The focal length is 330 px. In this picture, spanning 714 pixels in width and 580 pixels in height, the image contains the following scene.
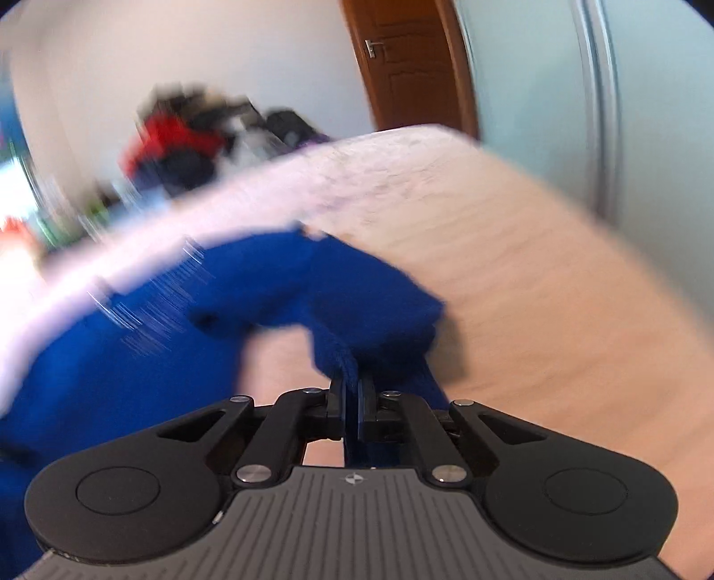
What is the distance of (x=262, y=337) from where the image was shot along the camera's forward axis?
22.8 cm

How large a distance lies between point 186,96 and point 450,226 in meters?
2.15

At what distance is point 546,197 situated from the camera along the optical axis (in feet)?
0.87

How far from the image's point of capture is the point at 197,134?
1662mm

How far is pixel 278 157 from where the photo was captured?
1.89 m

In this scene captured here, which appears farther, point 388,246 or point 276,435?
point 388,246

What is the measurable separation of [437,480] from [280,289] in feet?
0.74

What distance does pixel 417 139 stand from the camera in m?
0.53

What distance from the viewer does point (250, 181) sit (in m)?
0.66

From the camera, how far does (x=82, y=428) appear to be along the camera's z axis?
0.17 metres

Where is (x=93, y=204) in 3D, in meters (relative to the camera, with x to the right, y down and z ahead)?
(-2.305, -0.830, 2.205)

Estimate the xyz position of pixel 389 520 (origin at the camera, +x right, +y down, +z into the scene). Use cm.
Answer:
(0.6, 3.6, 4.4)

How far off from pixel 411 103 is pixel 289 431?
2457 millimetres

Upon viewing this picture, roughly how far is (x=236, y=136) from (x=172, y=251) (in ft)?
5.61

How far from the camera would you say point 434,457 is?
0.203 feet

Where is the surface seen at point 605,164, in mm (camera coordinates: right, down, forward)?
(508, -266, 483)

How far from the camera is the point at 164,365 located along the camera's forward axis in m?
0.23

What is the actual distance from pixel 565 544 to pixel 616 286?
0.645 feet

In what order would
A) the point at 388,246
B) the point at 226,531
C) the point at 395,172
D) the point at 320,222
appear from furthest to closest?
the point at 395,172 → the point at 320,222 → the point at 388,246 → the point at 226,531

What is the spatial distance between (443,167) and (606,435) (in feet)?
1.17

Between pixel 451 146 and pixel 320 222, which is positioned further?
pixel 451 146

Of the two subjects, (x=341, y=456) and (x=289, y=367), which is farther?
(x=289, y=367)

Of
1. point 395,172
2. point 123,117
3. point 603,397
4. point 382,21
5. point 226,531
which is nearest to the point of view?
point 226,531
